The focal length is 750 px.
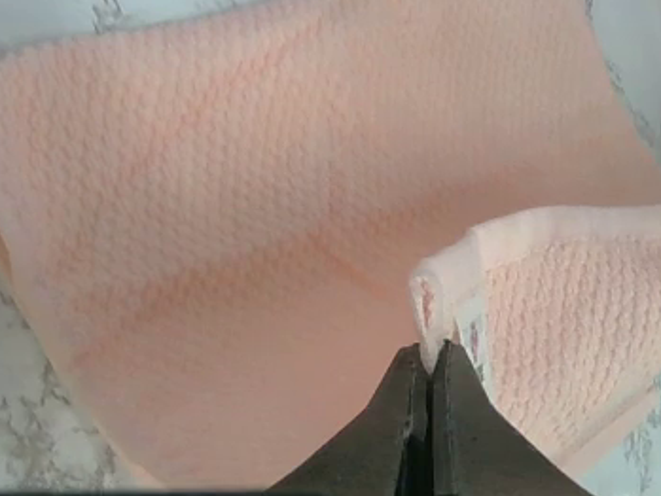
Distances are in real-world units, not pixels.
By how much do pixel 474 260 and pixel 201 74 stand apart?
10.9cm

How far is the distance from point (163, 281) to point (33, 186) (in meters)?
0.04

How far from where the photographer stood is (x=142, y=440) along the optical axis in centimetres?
22.9

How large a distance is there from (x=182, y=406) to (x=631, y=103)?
27.8 centimetres

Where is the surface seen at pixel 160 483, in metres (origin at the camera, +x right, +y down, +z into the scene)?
(-0.050, 0.071, 0.230)

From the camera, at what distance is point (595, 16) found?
364 millimetres

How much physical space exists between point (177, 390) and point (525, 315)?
4.25 inches

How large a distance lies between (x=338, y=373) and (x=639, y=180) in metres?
0.20

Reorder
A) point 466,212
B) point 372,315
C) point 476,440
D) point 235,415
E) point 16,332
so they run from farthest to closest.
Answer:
1. point 466,212
2. point 372,315
3. point 235,415
4. point 16,332
5. point 476,440

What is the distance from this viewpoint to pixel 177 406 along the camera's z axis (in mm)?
233

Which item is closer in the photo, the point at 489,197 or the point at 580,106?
the point at 489,197

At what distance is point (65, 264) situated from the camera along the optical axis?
22.1 cm

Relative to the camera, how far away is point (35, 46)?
22.3 cm

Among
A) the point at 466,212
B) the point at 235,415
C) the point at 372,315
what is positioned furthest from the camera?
the point at 466,212

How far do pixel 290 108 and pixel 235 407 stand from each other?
10.2 centimetres

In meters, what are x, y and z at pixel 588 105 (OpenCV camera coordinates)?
(0.123, -0.068, 0.342)

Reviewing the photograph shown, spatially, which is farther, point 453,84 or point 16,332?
point 453,84

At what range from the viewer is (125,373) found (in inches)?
8.98

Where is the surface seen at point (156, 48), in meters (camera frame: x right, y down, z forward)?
(-0.052, -0.060, 0.237)

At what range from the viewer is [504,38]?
1.032 feet

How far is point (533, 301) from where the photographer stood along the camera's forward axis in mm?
209

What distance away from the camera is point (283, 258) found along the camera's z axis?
25.5 cm

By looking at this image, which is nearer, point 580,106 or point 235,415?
point 235,415
